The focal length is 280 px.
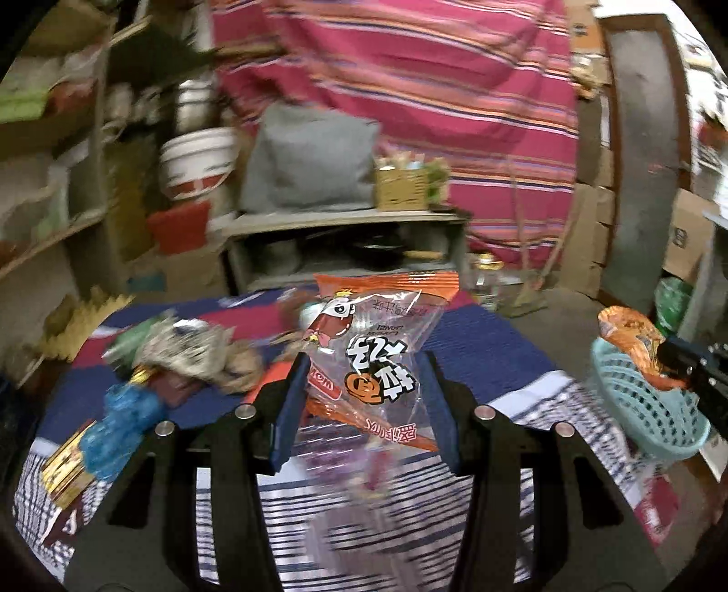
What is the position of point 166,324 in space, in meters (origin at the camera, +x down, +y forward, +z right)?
(0.045, 0.307, -0.264)

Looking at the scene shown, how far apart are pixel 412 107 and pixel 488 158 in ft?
1.519

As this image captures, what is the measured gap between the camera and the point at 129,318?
38.7cm

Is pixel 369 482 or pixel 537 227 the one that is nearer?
pixel 369 482

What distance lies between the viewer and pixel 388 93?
3.112ft

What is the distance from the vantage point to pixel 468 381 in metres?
0.281

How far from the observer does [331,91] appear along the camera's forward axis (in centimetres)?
93.2

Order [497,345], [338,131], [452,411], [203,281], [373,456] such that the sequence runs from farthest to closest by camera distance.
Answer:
[338,131]
[203,281]
[497,345]
[373,456]
[452,411]

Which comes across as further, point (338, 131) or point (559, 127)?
point (559, 127)

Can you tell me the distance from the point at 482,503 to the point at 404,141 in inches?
48.49

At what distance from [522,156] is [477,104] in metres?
0.384

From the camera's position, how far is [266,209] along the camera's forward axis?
3.017ft

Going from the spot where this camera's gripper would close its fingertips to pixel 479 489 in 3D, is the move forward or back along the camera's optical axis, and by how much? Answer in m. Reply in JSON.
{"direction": "back", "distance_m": 0.083}

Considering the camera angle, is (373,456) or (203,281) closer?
(373,456)

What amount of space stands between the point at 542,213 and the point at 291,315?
59.76 inches

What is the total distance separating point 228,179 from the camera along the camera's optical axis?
890 mm

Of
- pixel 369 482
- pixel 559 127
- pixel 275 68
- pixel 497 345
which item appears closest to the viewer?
pixel 369 482

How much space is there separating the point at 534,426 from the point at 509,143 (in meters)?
1.401

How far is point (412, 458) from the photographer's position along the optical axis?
8.14 inches

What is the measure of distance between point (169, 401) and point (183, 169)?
844mm

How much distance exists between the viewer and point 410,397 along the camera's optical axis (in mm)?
112

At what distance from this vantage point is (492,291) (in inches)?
46.14

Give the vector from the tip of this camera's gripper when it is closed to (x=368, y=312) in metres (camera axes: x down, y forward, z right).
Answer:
(-0.024, 0.005, 0.003)

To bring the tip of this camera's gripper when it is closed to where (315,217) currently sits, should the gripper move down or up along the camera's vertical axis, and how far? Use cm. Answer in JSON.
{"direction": "up", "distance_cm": 24.7}

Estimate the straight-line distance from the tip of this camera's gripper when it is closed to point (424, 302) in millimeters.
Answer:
42

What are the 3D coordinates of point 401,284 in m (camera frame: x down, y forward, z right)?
(-0.003, 0.143, 0.019)

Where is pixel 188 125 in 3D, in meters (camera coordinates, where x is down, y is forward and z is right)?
(-0.576, 0.711, -0.612)
